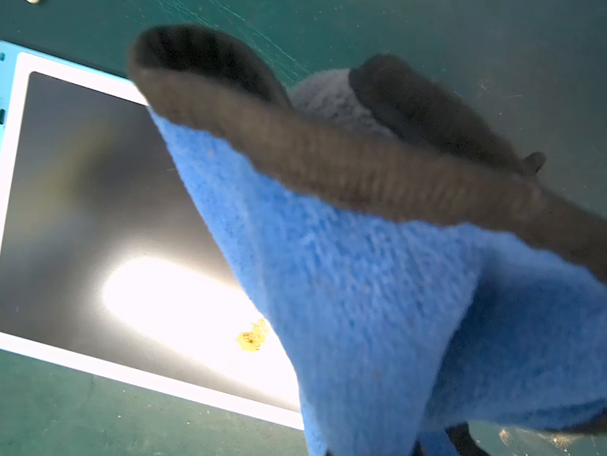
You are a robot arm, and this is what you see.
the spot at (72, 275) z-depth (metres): 0.28
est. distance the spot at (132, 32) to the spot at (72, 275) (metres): 0.16
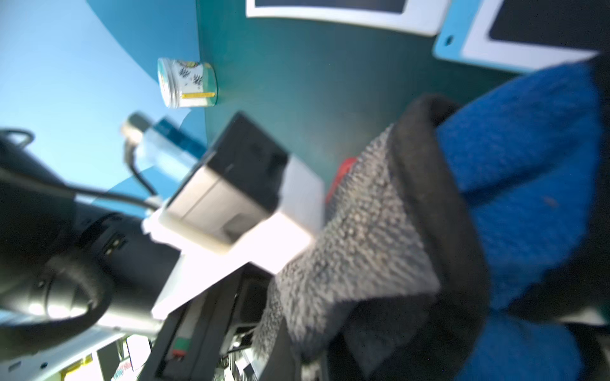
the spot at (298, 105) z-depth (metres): 0.25
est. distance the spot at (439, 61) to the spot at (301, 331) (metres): 0.16
